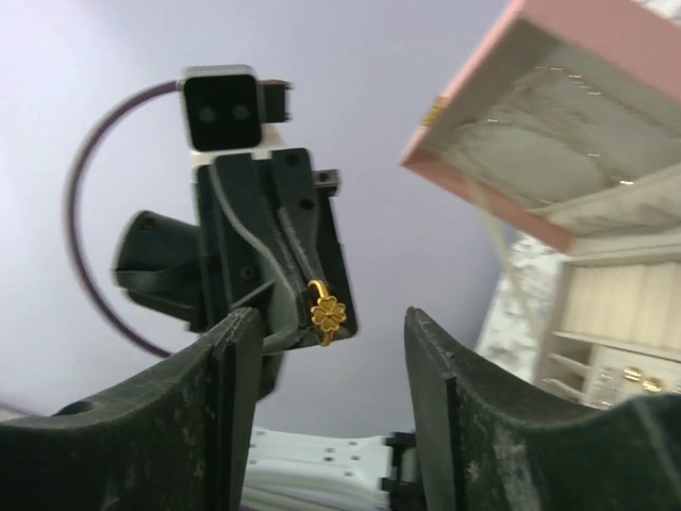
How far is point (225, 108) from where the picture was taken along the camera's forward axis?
0.253m

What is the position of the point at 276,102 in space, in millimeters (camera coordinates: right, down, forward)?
(-37, -87, 264)

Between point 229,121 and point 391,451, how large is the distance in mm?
390

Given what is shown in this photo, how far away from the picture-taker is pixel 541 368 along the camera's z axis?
1.273 feet

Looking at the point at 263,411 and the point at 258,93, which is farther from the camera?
the point at 263,411

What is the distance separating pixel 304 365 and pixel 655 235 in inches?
23.55

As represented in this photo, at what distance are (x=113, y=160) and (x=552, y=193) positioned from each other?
0.680 meters

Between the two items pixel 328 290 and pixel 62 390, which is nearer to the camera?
pixel 328 290

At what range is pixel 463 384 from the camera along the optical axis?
81 mm

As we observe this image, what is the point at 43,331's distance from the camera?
0.784 m

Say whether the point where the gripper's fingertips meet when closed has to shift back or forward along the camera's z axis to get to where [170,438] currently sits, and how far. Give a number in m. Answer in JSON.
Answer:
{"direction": "back", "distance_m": 0.077}

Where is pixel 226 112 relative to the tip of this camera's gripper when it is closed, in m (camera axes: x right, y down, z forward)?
(-0.060, -0.098, 0.105)

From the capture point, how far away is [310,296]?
155mm

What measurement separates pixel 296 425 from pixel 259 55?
621 mm

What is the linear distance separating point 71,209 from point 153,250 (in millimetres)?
566

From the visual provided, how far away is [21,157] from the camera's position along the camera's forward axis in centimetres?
75.5

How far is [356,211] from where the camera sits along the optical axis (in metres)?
0.765

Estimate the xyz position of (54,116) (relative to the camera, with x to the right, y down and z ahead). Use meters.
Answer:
(-0.461, -0.224, 0.748)

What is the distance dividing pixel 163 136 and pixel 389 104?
37.1 centimetres

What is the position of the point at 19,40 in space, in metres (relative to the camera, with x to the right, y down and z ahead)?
(-0.510, -0.341, 0.736)

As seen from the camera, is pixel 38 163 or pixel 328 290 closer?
pixel 328 290

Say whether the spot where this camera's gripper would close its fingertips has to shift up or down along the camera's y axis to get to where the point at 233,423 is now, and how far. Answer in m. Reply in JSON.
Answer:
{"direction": "down", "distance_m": 0.019}

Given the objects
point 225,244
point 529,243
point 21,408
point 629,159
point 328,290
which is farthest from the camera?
point 21,408

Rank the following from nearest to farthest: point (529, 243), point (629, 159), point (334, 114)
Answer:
point (629, 159) → point (529, 243) → point (334, 114)

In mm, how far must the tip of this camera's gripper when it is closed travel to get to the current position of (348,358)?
661

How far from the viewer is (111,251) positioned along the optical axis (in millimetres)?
770

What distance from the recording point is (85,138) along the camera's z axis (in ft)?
2.465
